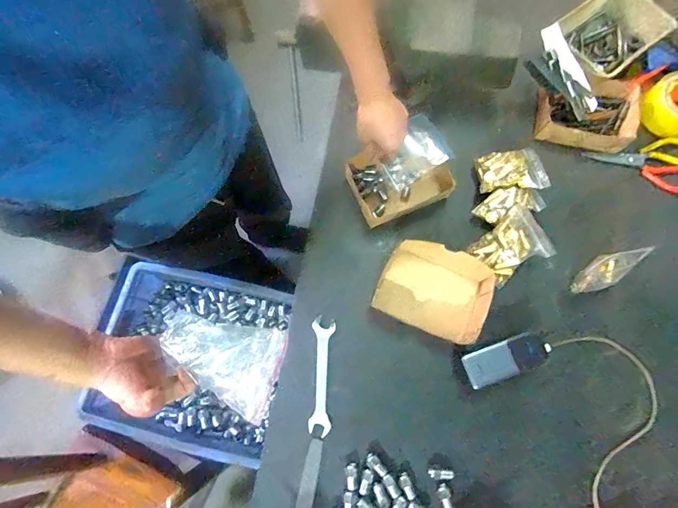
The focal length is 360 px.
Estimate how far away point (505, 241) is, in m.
0.586
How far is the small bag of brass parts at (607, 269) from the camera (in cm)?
57.5
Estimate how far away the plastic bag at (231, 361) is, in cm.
39.4
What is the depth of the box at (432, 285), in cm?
59.5
